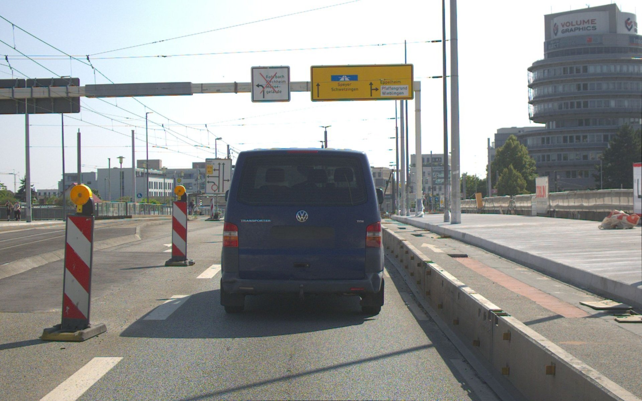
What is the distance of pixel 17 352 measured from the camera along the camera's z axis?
1050 centimetres

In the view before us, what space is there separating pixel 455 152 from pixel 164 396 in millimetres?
40150

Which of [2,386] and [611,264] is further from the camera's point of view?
[611,264]

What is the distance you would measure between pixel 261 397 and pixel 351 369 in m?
1.33

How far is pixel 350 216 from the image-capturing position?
12.3 meters

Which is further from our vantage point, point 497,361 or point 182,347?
point 182,347

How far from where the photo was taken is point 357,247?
12360mm

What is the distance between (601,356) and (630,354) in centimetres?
31

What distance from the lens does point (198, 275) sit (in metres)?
19.2

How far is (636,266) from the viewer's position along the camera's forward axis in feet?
61.1

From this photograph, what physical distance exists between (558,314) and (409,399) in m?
5.81

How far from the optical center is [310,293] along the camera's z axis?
1216cm

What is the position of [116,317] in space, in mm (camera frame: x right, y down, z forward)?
(-2303, 1374, 13069)

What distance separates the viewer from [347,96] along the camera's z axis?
213ft

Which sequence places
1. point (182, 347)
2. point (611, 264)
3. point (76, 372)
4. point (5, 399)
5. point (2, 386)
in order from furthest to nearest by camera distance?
1. point (611, 264)
2. point (182, 347)
3. point (76, 372)
4. point (2, 386)
5. point (5, 399)

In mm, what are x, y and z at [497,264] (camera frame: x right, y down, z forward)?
(3625, 1366, 23214)

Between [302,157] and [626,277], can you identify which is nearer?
[302,157]

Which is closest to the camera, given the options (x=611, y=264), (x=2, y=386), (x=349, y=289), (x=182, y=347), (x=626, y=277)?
(x=2, y=386)

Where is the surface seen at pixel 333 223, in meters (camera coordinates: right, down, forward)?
(0.16, 0.29, 12.35)

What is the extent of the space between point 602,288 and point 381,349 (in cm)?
775

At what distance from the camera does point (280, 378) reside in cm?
903

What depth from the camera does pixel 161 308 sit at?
13950 mm

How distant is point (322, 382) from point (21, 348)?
3315 millimetres
